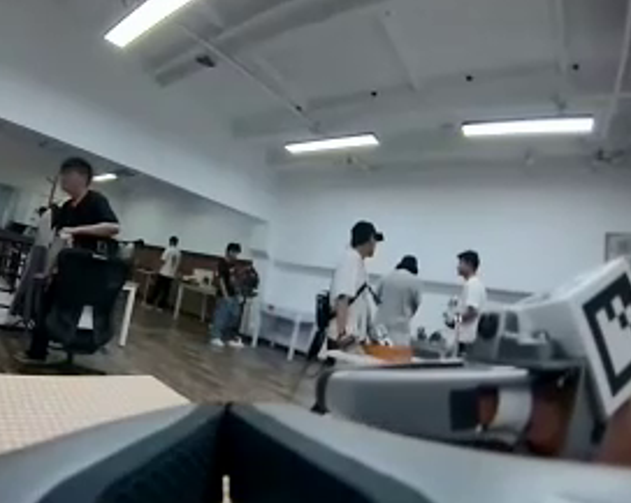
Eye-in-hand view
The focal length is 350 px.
Operator: From where the camera sits, does the spot at pixel column 330, row 188 lie nearer than the spot at pixel column 432, row 425? Answer in JSON.
Robot: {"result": false}
Operator: Say the depth of the spot at pixel column 177, row 223. Answer in metres. Answer in JSON.
Robot: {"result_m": 5.21}
Operator: Not the pixel distance, the real one: how far is the spot at pixel column 432, row 425 from the spot at pixel column 17, row 360 in metres? Answer in JSON.
Robot: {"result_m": 2.94}
